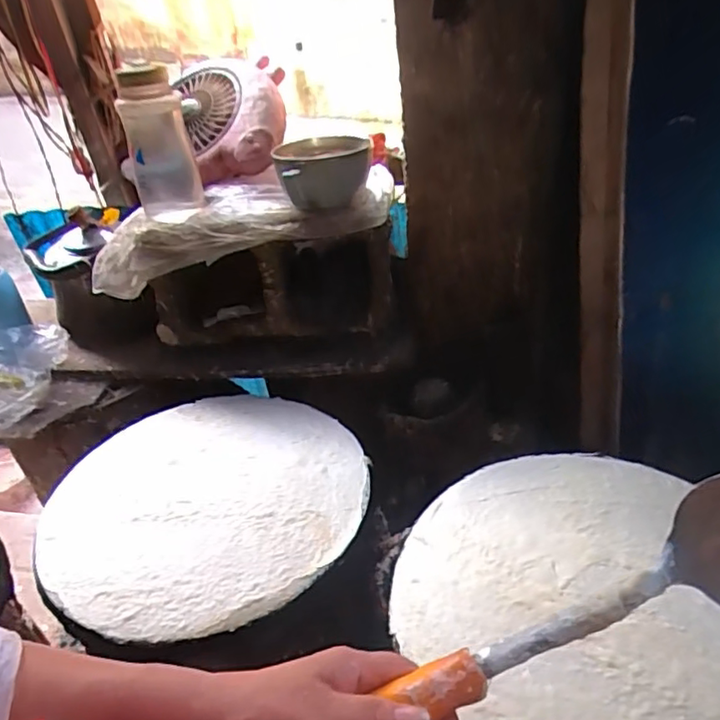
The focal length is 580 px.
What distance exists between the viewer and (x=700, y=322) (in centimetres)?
75.2

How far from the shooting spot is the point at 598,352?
2.901 feet

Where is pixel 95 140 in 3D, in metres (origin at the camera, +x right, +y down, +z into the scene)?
(-0.511, -0.424, 1.120)

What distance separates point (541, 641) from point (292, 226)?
63.2 centimetres

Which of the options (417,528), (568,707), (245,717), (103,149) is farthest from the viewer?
(103,149)

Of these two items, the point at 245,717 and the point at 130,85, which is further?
the point at 130,85

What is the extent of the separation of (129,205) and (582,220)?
2.829 feet

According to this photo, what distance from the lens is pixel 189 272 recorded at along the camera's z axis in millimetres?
884

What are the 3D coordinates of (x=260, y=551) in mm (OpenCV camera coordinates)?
(-104, 200, 604)

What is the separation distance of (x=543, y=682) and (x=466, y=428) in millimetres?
418

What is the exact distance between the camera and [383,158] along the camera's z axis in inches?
38.73

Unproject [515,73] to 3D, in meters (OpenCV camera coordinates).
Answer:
(0.199, -0.367, 0.742)

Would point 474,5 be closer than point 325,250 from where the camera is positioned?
Yes

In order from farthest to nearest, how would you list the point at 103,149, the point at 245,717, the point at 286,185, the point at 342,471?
the point at 103,149 → the point at 286,185 → the point at 342,471 → the point at 245,717

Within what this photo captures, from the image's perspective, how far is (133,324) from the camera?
0.939 meters

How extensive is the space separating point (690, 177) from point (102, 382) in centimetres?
87.9

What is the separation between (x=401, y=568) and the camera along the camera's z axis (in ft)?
1.916

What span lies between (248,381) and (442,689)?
2.154 feet

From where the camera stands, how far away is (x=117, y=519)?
0.658 m

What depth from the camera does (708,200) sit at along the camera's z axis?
0.680m

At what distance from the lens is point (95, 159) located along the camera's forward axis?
1143mm

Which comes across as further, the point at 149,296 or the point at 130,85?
the point at 149,296

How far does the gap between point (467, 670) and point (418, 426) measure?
0.526 meters
